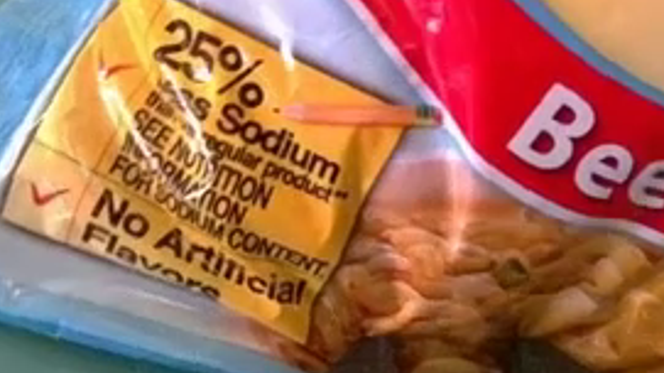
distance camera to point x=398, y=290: 9.3 cm
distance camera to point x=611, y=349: 9.4 cm
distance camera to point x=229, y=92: 8.8 cm
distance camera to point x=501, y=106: 8.5 cm
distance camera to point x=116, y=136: 9.0 cm
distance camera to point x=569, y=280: 9.3 cm
